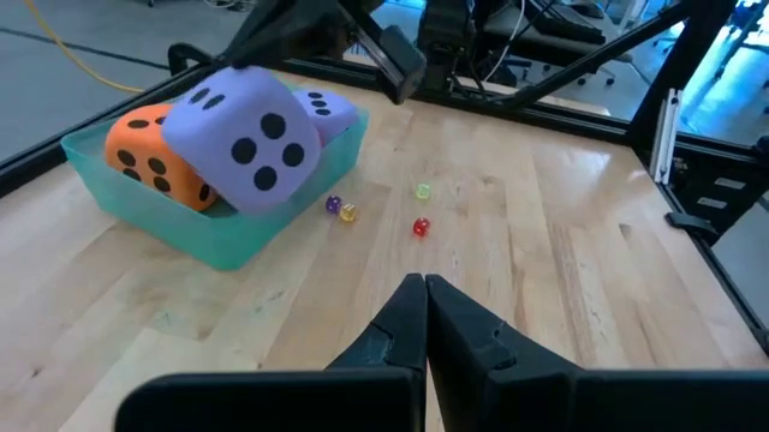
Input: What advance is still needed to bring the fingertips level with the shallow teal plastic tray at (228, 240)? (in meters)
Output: Roughly 0.190 meters.
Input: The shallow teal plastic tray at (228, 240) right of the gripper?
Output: No.
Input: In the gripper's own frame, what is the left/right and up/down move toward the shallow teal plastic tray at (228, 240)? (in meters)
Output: Left by 0.138 meters / down by 0.066 meters.
